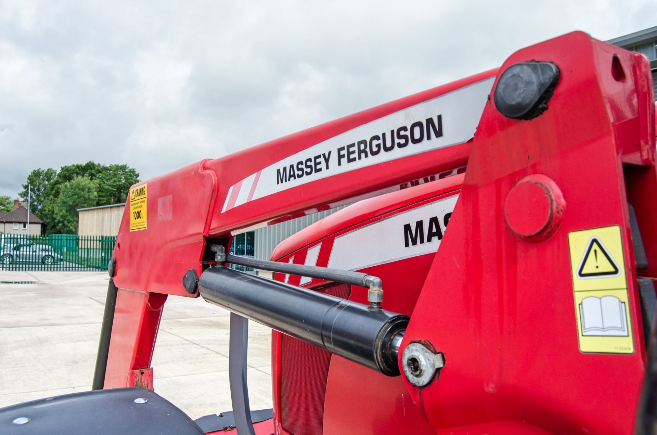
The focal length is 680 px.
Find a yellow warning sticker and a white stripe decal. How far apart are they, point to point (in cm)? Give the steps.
Yellow warning sticker: at (601, 291), depth ≈ 112.1 cm
White stripe decal: at (372, 146), depth ≈ 155.9 cm
Offset across the image ≈ 45.3 cm
Depth offset = 155.9 − 112.1 = 43.8 cm
Straight-line distance = √(offset across the image² + depth offset²) = √(45.3² + 43.8²) = 63.0 cm
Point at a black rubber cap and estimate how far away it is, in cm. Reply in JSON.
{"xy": [525, 89], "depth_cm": 123.0}
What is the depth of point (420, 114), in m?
1.467
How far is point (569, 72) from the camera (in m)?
1.201
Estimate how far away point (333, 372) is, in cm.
197.6
